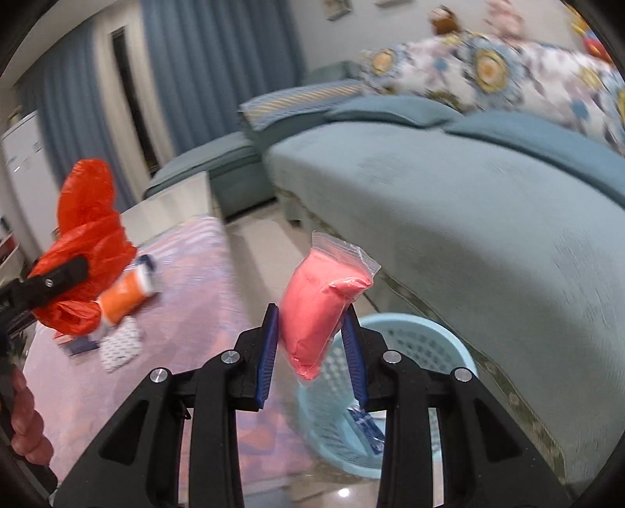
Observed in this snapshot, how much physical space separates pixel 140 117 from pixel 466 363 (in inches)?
108.16

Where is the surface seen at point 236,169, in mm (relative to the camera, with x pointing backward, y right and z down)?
(-1238, -424, -472)

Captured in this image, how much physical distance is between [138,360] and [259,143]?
3.590 feet

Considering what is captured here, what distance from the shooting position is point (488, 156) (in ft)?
1.29

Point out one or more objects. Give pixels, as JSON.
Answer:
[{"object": "blue wrapper", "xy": [367, 426]}, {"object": "light blue mesh trash basket", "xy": [422, 352]}]

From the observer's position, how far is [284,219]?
1.27m

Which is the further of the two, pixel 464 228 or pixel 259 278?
pixel 259 278

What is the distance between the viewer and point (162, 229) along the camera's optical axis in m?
0.57

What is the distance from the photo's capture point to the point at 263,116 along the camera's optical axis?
3.243 ft

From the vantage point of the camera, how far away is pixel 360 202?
1.619 feet

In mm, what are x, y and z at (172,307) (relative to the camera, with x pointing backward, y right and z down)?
(-295, -198, 76)

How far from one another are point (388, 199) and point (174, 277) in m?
0.40

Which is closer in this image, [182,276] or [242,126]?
[182,276]

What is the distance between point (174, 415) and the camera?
0.06 m

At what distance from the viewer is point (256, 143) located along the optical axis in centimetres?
112.0

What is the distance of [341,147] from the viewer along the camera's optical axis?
66.4 centimetres

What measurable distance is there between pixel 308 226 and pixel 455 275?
68.8 centimetres

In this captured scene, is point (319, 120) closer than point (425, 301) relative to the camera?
No
